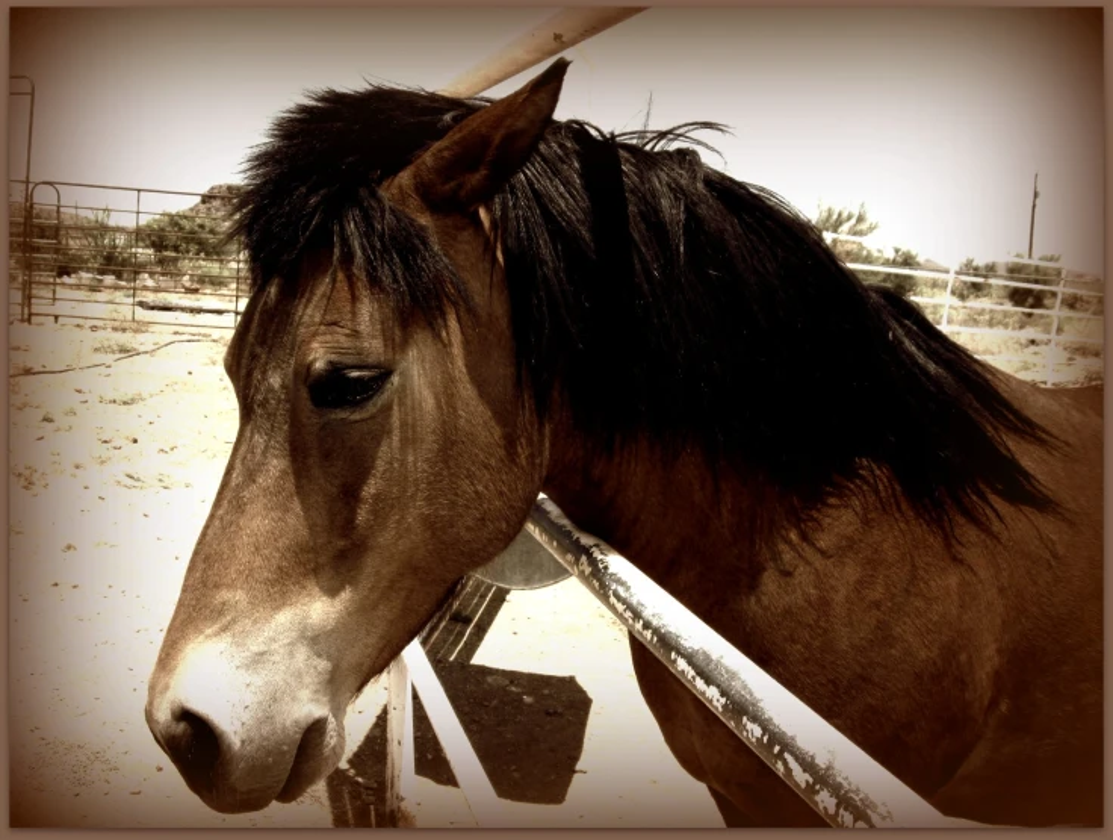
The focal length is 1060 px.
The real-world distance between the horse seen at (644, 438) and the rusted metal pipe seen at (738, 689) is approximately 0.43 metres.
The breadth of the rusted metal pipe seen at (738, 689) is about 0.06 metres.
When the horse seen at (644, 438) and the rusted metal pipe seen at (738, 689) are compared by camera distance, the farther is the horse.
